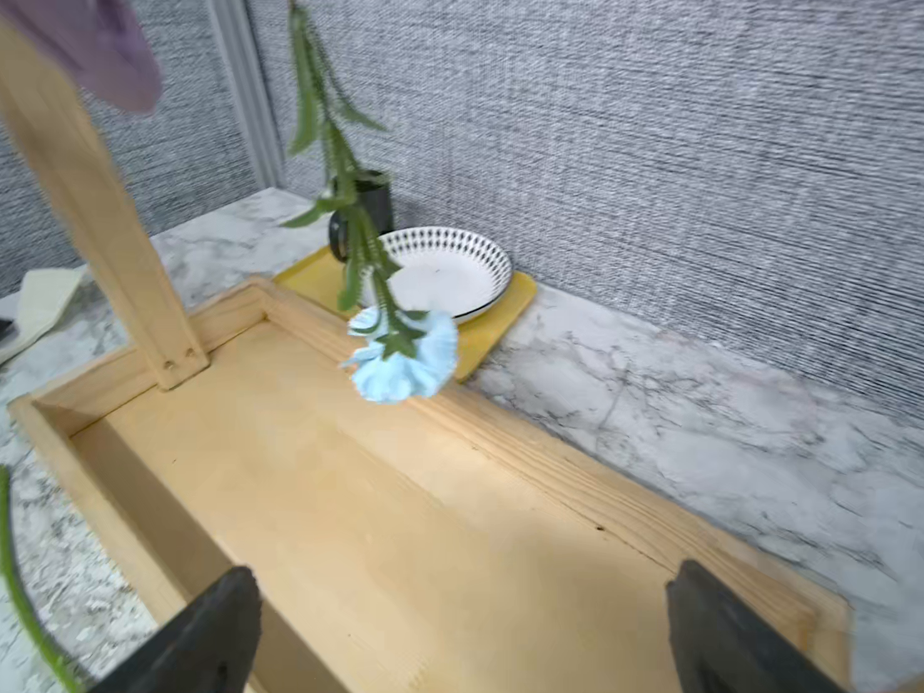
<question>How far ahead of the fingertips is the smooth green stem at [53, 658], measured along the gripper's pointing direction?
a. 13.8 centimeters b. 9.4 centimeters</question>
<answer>b. 9.4 centimeters</answer>
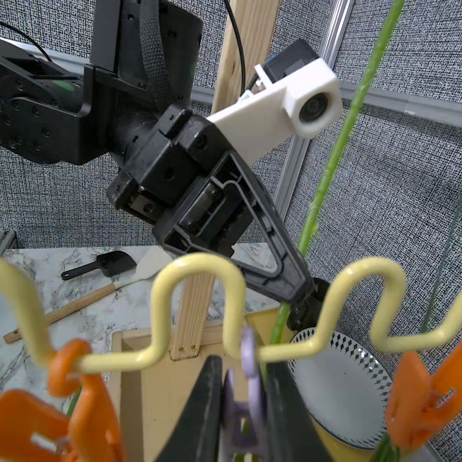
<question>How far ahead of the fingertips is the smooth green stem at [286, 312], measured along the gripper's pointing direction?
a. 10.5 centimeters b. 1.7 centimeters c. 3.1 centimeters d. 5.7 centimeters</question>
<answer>c. 3.1 centimeters</answer>
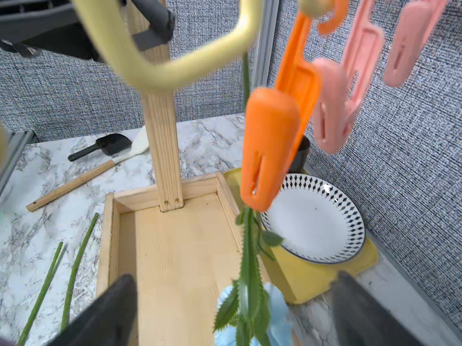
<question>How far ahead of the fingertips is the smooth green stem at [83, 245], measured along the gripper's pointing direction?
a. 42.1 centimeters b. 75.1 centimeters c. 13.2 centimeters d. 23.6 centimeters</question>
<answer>d. 23.6 centimeters</answer>
